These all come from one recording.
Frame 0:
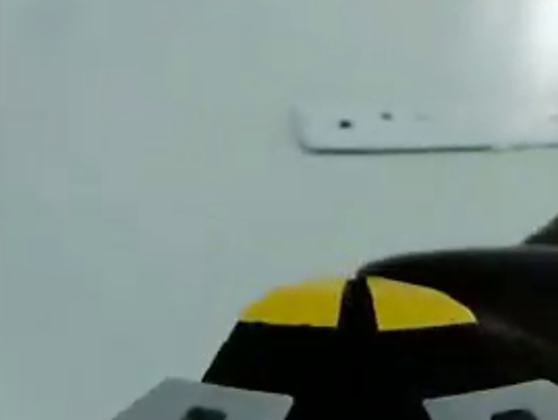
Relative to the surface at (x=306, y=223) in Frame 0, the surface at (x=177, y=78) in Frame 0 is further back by 10.9 cm.
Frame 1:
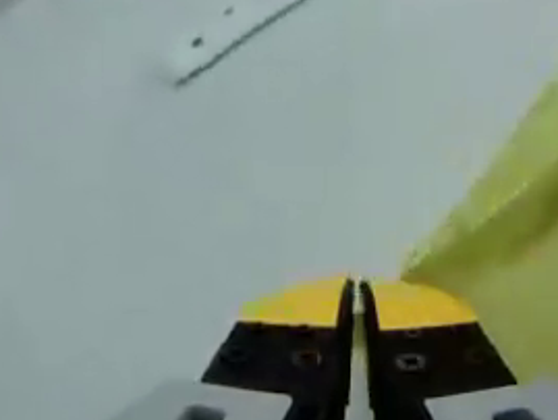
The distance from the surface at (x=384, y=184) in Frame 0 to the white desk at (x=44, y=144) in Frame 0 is 20.7 cm.
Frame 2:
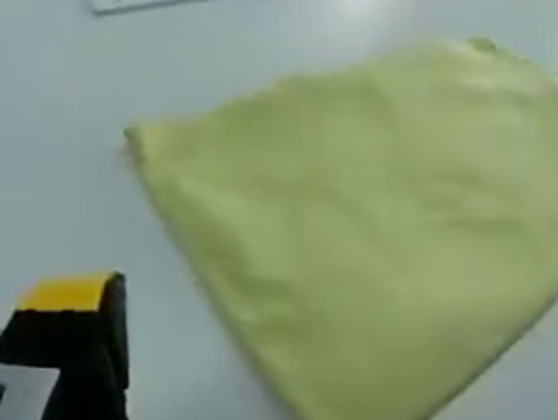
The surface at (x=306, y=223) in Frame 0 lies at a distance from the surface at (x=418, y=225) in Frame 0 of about 5.6 cm.
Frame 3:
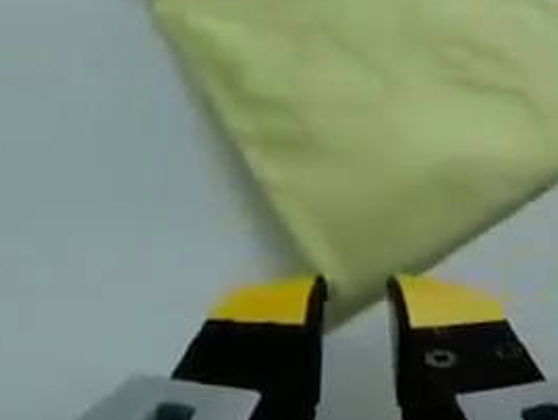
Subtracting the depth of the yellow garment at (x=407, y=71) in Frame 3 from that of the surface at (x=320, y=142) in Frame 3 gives -3.4 cm.
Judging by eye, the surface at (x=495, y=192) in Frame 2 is 25.0 cm from the camera.
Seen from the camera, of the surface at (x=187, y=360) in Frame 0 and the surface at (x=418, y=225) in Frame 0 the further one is the surface at (x=418, y=225) in Frame 0.
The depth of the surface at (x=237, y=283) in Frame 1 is 17.7 cm.
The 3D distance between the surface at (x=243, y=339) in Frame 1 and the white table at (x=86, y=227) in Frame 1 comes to 17.1 cm.
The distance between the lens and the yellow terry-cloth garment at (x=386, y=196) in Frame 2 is 24.1 cm.
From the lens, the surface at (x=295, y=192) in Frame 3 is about 16.1 cm away.
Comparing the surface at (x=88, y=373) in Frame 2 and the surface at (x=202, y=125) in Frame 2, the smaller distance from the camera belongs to the surface at (x=88, y=373) in Frame 2.
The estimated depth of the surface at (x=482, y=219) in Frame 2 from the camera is 23.5 cm.
